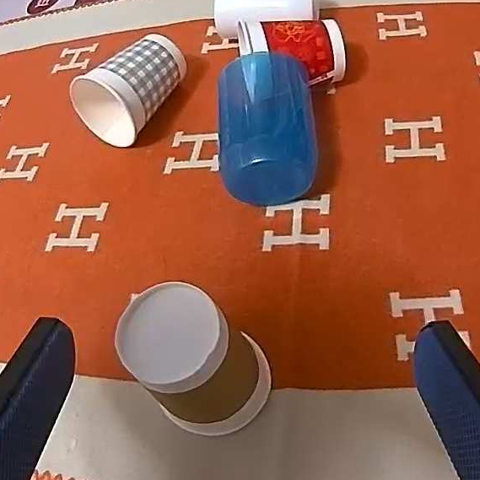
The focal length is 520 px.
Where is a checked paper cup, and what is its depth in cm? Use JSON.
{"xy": [129, 95], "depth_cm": 40.8}
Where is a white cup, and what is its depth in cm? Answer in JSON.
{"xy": [264, 2], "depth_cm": 46.2}
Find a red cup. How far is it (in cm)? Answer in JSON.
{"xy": [296, 45], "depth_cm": 40.4}
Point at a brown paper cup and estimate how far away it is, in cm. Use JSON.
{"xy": [200, 367], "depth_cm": 23.1}
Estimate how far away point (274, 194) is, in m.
0.370
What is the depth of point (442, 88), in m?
0.422
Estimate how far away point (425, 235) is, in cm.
34.3
